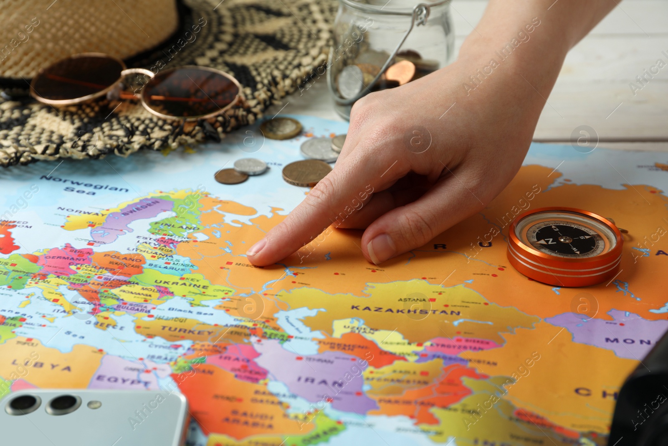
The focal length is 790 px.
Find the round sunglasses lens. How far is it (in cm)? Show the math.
Position in the image: (189, 92)
Edge pixels: (142, 94), (239, 90)
Size in the image = √((239 - 142)² + (94 - 90)²) = 97 px
Physical size ≈ 5.8 cm
Depth = focal length × physical size / size in the image = 790 × 5.8 / 97 = 47.2 cm
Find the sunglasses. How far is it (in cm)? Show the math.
Position in the image: (152, 93)
Edge pixels: (34, 77), (242, 99)
Size in the image = √((242 - 34)² + (99 - 77)²) = 209 px
Physical size ≈ 12.6 cm
Depth = focal length × physical size / size in the image = 790 × 12.6 / 209 = 47.6 cm
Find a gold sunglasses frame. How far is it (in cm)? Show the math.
Position in the image: (134, 95)
Edge pixels: (32, 81), (240, 93)
Size in the image = √((240 - 32)² + (93 - 81)²) = 208 px
Physical size ≈ 12.5 cm
Depth = focal length × physical size / size in the image = 790 × 12.5 / 208 = 47.5 cm
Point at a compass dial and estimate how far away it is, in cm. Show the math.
Position in the image: (565, 246)
Edge pixels: (509, 240), (621, 253)
Size in the image = √((621 - 509)² + (253 - 240)²) = 113 px
Physical size ≈ 5.3 cm
Depth = focal length × physical size / size in the image = 790 × 5.3 / 113 = 37.1 cm
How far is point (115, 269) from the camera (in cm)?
37.9
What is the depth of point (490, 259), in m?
0.383
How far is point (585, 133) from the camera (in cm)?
46.8
